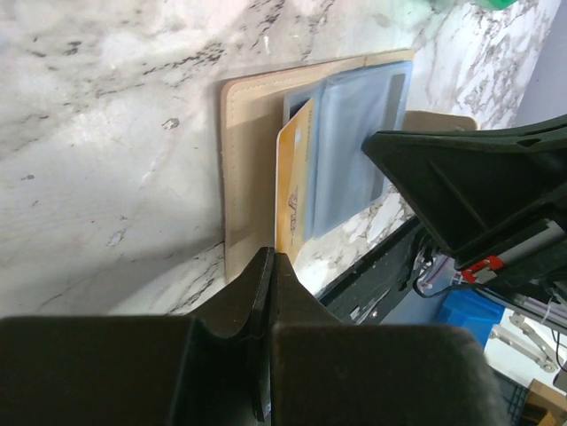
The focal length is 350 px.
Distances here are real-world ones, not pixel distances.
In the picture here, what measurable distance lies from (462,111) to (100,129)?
0.365m

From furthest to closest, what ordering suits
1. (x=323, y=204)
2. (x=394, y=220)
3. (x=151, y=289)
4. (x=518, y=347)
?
(x=518, y=347), (x=394, y=220), (x=323, y=204), (x=151, y=289)

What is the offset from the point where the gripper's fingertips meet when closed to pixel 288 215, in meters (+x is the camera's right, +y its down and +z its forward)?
(0.007, -0.020, 0.004)

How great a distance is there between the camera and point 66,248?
4.27 inches

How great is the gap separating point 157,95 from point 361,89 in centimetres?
11.5

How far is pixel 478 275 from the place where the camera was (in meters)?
0.175

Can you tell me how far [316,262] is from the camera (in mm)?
244

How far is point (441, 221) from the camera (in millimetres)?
191

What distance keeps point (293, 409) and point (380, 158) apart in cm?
18.8

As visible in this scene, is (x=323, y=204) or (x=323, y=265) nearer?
(x=323, y=204)

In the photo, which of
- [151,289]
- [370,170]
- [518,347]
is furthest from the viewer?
[518,347]

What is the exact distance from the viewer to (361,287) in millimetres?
344

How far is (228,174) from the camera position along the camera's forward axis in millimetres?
146

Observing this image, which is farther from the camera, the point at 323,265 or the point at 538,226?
the point at 323,265

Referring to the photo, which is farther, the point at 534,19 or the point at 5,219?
the point at 534,19

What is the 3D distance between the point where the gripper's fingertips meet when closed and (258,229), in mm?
31

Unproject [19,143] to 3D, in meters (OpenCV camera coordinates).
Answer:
(-0.069, -0.019, 0.089)

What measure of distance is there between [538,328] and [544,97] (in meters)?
0.941

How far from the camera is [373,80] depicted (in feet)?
0.628

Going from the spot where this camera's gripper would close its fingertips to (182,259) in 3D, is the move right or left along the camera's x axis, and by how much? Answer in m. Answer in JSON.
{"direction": "left", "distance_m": 0.038}

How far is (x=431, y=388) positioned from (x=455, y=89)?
352 mm

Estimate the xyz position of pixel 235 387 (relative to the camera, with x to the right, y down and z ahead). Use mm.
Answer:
(-9, 29, 59)

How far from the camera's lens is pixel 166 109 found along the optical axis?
115mm

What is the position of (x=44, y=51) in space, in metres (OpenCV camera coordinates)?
(-0.060, -0.041, 0.085)

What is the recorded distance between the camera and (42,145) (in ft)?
0.304

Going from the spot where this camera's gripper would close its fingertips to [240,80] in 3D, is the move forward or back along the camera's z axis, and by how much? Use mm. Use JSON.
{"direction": "back", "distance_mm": 18}

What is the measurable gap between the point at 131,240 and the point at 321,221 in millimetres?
116
